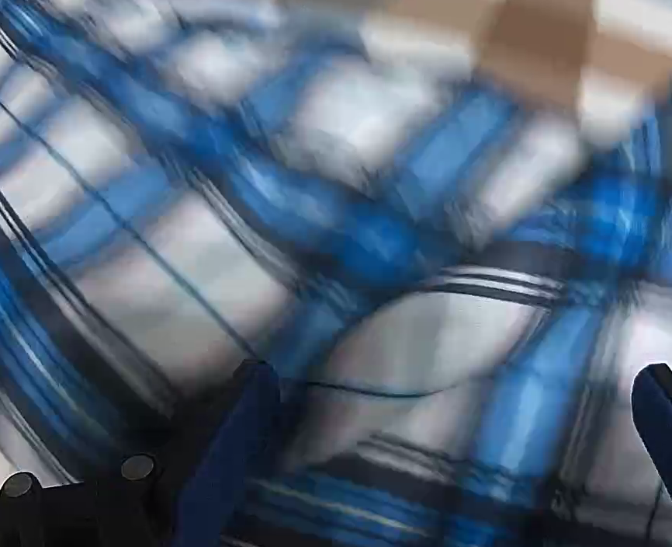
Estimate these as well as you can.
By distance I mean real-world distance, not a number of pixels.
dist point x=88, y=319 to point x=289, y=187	8.1 centimetres
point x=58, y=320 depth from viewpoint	13.9 centimetres
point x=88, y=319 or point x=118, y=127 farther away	Point x=118, y=127
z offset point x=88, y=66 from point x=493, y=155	5.8 centimetres
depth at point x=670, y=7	23.1 centimetres
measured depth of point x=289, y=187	15.8 centimetres
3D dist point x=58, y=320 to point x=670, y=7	38.3 centimetres
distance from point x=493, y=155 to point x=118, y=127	14.9 centimetres
